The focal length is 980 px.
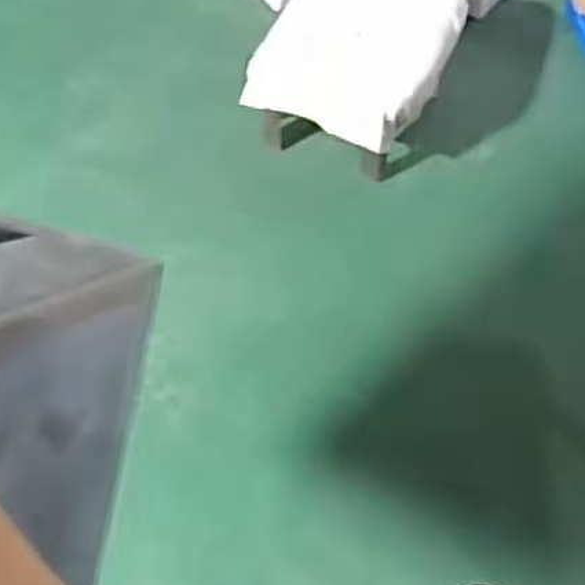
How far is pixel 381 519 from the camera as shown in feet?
3.808

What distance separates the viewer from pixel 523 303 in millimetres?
1343

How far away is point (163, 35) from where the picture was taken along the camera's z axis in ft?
5.142

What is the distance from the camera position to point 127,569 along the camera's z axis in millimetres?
1100

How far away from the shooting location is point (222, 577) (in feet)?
3.664

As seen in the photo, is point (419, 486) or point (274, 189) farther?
point (274, 189)

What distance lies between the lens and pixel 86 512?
40.7 centimetres

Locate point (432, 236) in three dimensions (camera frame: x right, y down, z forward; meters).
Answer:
(0.200, -0.080, 1.393)

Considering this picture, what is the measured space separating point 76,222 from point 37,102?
0.830 ft

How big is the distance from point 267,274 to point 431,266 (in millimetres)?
236

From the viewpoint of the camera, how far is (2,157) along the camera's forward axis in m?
1.443

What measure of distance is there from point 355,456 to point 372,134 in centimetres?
41.5

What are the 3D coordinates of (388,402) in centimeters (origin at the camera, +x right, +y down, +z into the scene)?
(12.1, 13.8, 123.8)

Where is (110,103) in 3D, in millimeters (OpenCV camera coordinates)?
(-277, -288, 1496)

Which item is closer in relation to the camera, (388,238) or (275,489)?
(275,489)

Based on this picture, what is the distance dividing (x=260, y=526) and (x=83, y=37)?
0.876 metres

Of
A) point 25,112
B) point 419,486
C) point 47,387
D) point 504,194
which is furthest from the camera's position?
point 25,112

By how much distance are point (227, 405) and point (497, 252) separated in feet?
1.421

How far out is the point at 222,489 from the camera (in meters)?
1.178

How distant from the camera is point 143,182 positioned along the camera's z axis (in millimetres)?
1420

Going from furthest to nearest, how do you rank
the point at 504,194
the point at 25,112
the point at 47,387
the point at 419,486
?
the point at 25,112 > the point at 504,194 > the point at 419,486 > the point at 47,387

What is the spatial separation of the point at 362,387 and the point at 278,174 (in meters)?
0.357
